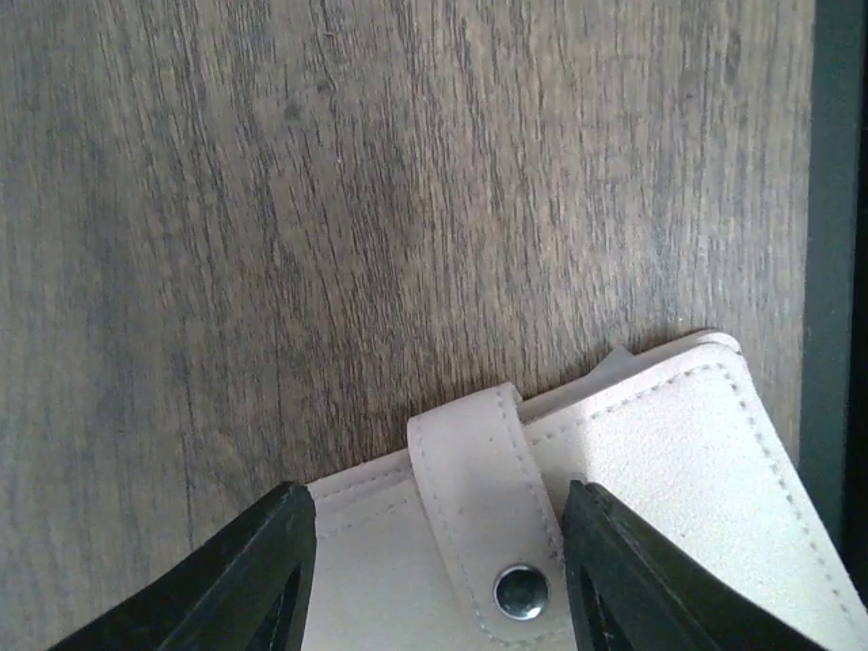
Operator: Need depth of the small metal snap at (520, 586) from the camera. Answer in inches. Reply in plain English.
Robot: 3.9 inches from the camera.
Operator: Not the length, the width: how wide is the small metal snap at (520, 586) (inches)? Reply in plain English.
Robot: My estimate is 0.4 inches.
